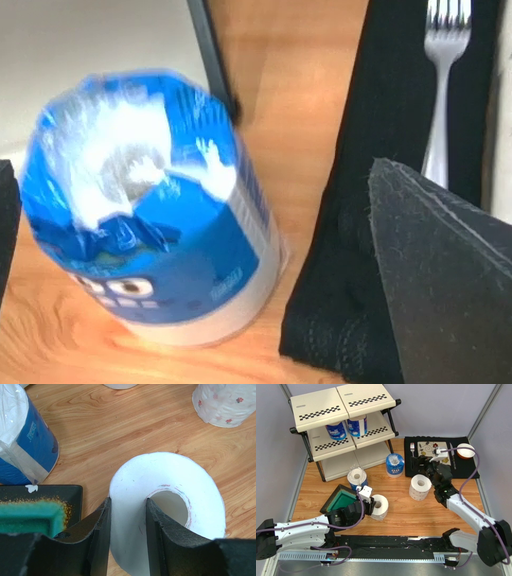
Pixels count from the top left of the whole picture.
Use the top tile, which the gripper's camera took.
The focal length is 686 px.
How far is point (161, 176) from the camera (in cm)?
30.8
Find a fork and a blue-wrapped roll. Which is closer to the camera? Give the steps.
Fork: pixel (443, 41), depth ≈ 43.8 cm
Blue-wrapped roll: pixel (154, 199), depth ≈ 30.0 cm
Comparison: 30.0 < 43.8
Closer: blue-wrapped roll
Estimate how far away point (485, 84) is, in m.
0.41
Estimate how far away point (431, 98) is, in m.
0.42
